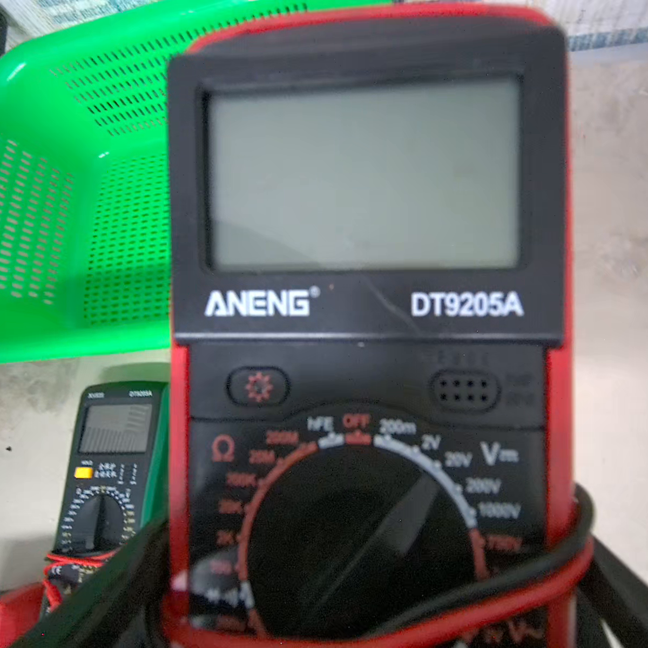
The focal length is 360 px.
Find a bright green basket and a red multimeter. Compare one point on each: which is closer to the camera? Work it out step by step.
Bright green basket: pixel (43, 271), depth ~ 34.5 cm
Red multimeter: pixel (345, 268), depth ~ 6.5 cm
Comparison: 6.5 < 34.5
Closer: red multimeter
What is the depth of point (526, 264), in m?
0.062
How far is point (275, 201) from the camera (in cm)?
6.6
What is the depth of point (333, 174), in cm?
6.6
